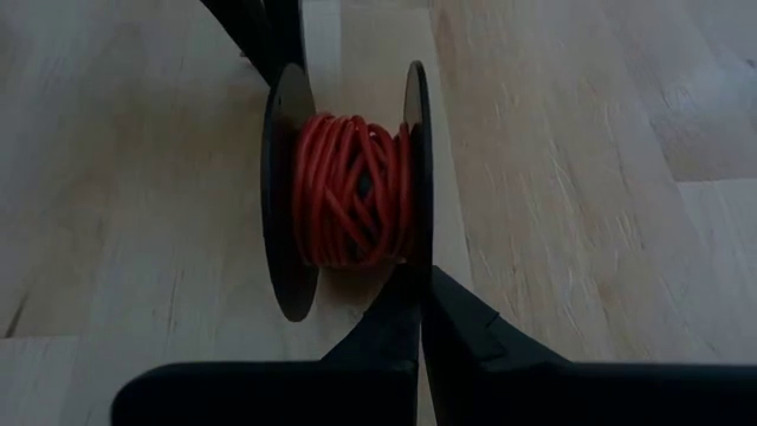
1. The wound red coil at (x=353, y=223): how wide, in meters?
~0.028 m.
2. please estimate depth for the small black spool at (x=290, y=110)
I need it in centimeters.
~10.0 cm.
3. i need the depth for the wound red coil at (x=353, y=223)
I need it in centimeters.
~9.4 cm.
